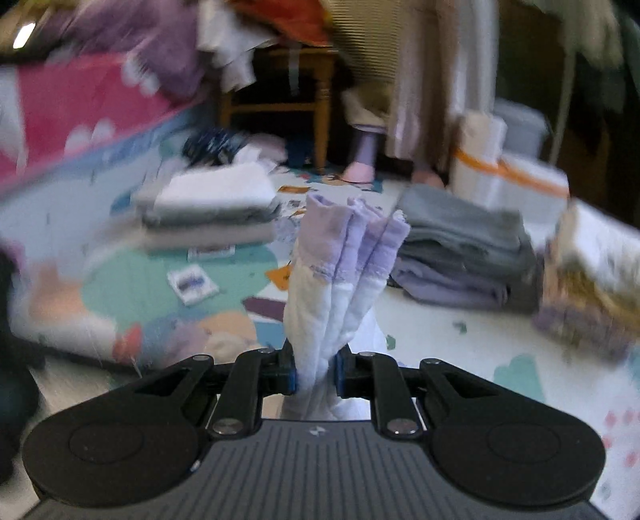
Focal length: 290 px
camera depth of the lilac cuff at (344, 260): 3.7 in
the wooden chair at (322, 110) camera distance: 33.6 in
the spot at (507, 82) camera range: 33.7 in
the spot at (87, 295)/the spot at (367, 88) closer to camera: the spot at (87, 295)
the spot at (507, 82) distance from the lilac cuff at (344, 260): 53.6 in
